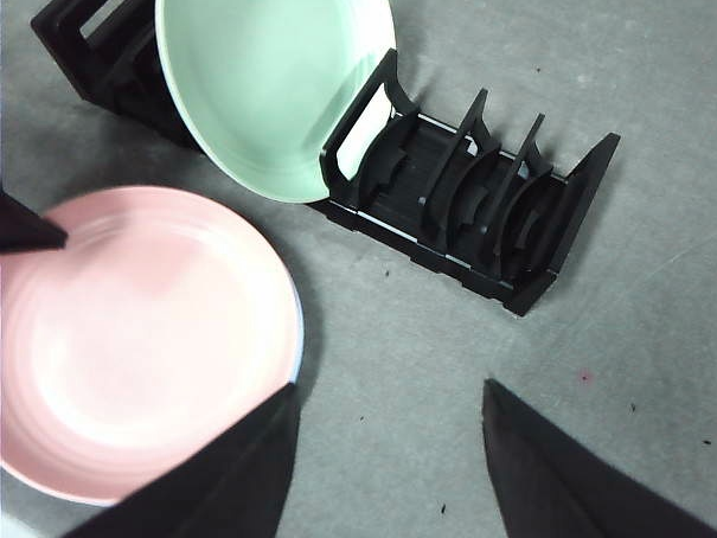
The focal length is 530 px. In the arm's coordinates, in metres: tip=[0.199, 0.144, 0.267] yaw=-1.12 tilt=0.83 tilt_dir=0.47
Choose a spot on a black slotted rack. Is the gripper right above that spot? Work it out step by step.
Black slotted rack: at (474, 213)
Going straight down, the gripper lands at: (395, 485)
Gap right in the picture ≈ 0.061 m
Gap up in the picture ≈ 0.192 m
Picture right, in the arm's axes = (cos(yaw), sin(yaw)) = (cos(-1.12), sin(-1.12)) = (0.436, -0.900)
Picture up, in the arm's axes = (-sin(yaw), cos(yaw)) = (0.900, 0.436)
Move = gap right × picture right + gap up × picture up = 0.061 × (0.436, -0.900) + 0.192 × (0.900, 0.436) = (0.199, 0.029) m
New position = tip + move = (0.199, 0.144) + (0.199, 0.029) = (0.398, 0.173) m
Length of the move = √(0.199² + 0.029²) = 0.201 m
Lined up (within 0.02 m)? 0.201 ≥ 0.02, so no
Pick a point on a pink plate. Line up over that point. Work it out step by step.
Pink plate: at (141, 344)
Going straight down, the gripper lands at: (395, 485)
Gap right in the picture ≈ -0.172 m
Gap up in the picture ≈ 0.086 m
Picture right, in the arm's axes = (cos(yaw), sin(yaw)) = (cos(-1.12), sin(-1.12)) = (0.436, -0.900)
Picture up, in the arm's axes = (-sin(yaw), cos(yaw)) = (0.900, 0.436)
Move = gap right × picture right + gap up × picture up = -0.172 × (0.436, -0.900) + 0.086 × (0.900, 0.436) = (0.002, 0.192) m
New position = tip + move = (0.199, 0.144) + (0.002, 0.192) = (0.201, 0.336) m
Length of the move = √(0.002² + 0.192²) = 0.192 m
Lined up before moving (within 0.02 m)? 0.192 ≥ 0.02, so no
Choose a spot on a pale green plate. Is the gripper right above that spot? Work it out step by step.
Pale green plate: at (271, 83)
Going straight down, the gripper lands at: (395, 485)
Gap right in the picture ≈ -0.086 m
Gap up in the picture ≈ 0.256 m
Picture right, in the arm's axes = (cos(yaw), sin(yaw)) = (cos(-1.12), sin(-1.12)) = (0.436, -0.900)
Picture up, in the arm's axes = (-sin(yaw), cos(yaw)) = (0.900, 0.436)
Move = gap right × picture right + gap up × picture up = -0.086 × (0.436, -0.900) + 0.256 × (0.900, 0.436) = (0.193, 0.189) m
New position = tip + move = (0.199, 0.144) + (0.193, 0.189) = (0.392, 0.333) m
Length of the move = √(0.193² + 0.189²) = 0.270 m
Lined up (within 0.02 m)? 0.270 ≥ 0.02, so no
